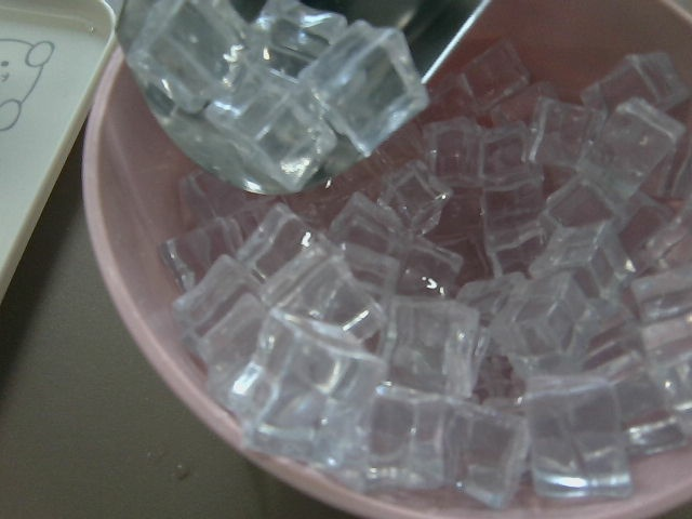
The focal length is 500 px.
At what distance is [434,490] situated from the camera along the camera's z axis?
0.371 feet

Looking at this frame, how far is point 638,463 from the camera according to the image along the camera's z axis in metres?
0.116

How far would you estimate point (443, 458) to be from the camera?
0.379ft

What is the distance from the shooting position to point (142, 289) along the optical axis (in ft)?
0.466

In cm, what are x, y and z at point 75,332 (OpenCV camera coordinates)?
(-11.0, 2.8, 20.4)

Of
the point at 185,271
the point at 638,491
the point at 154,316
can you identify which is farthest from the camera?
the point at 185,271

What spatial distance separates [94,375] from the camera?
0.198m

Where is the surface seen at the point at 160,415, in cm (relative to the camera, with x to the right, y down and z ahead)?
(-7.1, 5.9, 19.3)

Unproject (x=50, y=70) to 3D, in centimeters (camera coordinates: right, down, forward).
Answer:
(-15.2, -9.9, 25.7)

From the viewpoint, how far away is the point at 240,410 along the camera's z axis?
0.119 metres

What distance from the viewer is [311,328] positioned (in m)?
0.129

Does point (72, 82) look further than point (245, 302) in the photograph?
Yes

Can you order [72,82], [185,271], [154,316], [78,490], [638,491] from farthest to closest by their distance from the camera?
[72,82]
[78,490]
[185,271]
[154,316]
[638,491]

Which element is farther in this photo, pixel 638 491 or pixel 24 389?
pixel 24 389

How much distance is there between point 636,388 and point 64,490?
19.0 centimetres

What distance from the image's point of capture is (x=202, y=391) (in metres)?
0.123

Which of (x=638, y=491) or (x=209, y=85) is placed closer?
(x=638, y=491)

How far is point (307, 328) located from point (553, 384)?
6.3 cm

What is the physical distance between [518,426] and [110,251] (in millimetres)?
114

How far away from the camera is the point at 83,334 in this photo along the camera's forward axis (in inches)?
8.03

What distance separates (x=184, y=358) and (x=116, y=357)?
87mm

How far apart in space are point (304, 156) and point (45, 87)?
0.599ft

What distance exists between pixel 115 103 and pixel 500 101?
0.474 feet
